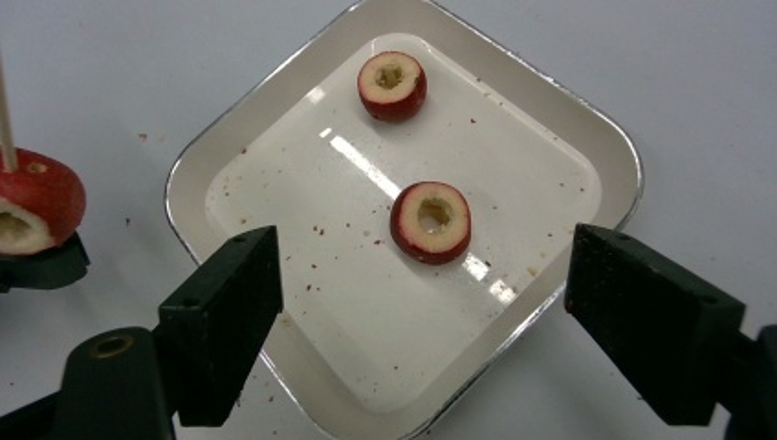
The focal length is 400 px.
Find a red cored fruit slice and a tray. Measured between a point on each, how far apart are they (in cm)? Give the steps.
Red cored fruit slice: pixel (429, 209), depth ≈ 15.1 cm
Tray: pixel (394, 327), depth ≈ 15.1 cm
Gap across the image ≈ 4.6 cm
Depth gap = 15.1 − 15.1 = 0.0 cm
Straight-line distance = √(gap across the image² + depth gap²) = √(4.6² + 0.0²) = 4.6 cm
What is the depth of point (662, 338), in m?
0.07
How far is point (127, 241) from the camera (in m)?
0.19
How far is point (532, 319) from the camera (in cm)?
12.7
